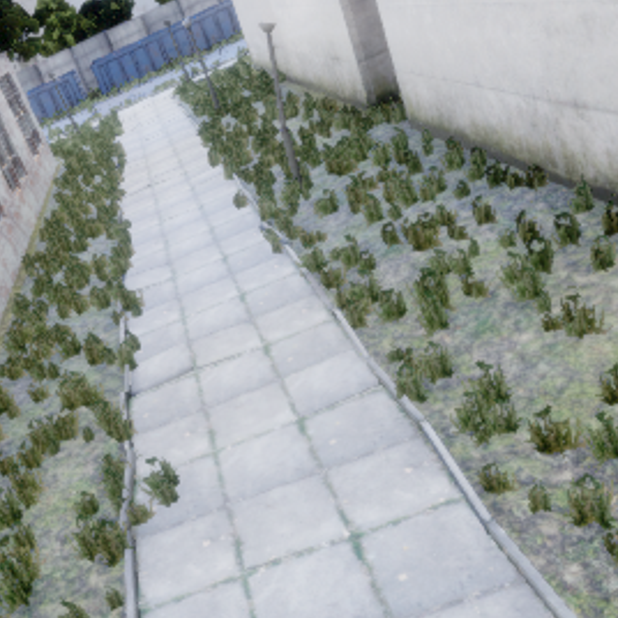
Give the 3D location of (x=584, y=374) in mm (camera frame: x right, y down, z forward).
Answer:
(2485, 642, 7709)

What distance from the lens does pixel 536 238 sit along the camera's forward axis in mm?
9513

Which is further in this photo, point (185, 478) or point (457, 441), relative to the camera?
point (185, 478)

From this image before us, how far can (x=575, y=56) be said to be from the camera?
1014cm

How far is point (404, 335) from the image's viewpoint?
9310mm

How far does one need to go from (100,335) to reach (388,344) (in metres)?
5.44

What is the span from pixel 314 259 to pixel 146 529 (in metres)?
5.59

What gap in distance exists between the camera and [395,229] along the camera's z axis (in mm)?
11842

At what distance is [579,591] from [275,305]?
6408mm

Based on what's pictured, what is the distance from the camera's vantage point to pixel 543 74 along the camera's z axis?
11035 mm

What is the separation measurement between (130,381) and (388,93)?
38.7 feet

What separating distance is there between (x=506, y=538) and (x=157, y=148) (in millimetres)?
22132

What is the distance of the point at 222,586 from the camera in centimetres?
638

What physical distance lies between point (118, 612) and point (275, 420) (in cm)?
285

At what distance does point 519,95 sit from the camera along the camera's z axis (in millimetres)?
11866

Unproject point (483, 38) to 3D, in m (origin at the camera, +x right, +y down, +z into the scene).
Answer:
(2.47, -4.07, 12.22)

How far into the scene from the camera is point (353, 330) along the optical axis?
9499 millimetres

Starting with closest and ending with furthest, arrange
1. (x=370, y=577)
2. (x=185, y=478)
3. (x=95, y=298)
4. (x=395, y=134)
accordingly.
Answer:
(x=370, y=577)
(x=185, y=478)
(x=95, y=298)
(x=395, y=134)

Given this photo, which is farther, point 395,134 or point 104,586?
point 395,134

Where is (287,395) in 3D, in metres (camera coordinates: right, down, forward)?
(-0.31, 1.04, 8.87)

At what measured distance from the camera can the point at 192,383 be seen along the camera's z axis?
980 cm

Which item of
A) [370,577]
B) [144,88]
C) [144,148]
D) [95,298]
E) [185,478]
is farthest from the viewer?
[144,88]

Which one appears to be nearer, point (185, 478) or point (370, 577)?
point (370, 577)
